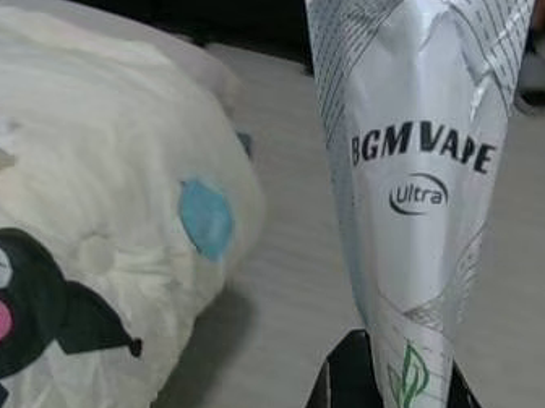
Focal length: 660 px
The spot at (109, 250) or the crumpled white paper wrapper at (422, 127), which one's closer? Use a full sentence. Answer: Weighing the crumpled white paper wrapper at (422, 127) against the spot at (109, 250) for camera distance, the nearer is the crumpled white paper wrapper at (422, 127).
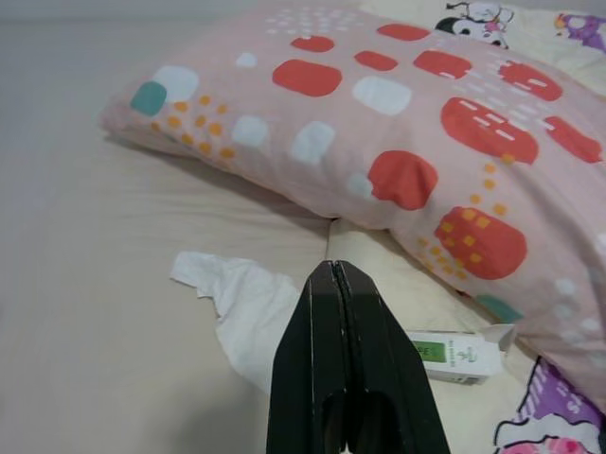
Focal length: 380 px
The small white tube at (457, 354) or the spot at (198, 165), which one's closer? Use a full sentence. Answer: Weighing the spot at (198, 165) against the small white tube at (457, 354) for camera distance, the nearer is the small white tube at (457, 354).
